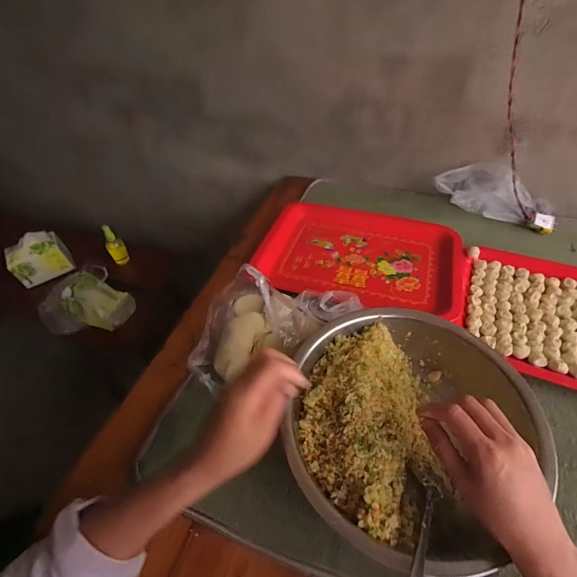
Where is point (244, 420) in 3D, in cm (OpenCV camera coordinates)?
(-3.7, 11.3, 27.0)

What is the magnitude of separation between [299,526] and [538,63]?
2.715 ft

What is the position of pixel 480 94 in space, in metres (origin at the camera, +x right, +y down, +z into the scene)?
(0.384, -0.385, 0.640)

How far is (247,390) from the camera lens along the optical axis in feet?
0.894

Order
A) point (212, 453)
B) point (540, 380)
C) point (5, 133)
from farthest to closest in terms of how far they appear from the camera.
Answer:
1. point (5, 133)
2. point (540, 380)
3. point (212, 453)

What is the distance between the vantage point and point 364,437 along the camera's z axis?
1.067 ft

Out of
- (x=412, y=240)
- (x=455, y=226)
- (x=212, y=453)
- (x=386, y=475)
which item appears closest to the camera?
(x=212, y=453)

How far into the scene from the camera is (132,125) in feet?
3.308

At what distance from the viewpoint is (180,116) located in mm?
851

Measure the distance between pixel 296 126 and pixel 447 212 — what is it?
0.416 meters

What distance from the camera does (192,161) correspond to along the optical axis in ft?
3.018

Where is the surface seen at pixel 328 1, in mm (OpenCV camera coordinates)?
(78, -543, 626)

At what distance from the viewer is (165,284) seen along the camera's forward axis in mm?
1044

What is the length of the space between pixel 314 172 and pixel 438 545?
76.8 cm

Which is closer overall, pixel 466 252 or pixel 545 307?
pixel 545 307

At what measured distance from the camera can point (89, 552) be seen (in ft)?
0.859

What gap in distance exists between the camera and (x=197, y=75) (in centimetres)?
79.2

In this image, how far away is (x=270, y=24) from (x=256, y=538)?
88.8cm

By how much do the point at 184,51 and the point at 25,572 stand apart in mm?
915

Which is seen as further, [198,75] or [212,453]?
[198,75]

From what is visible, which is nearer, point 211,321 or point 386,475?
point 386,475

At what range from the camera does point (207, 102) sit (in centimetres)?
83.2

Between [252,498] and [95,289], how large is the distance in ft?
1.849
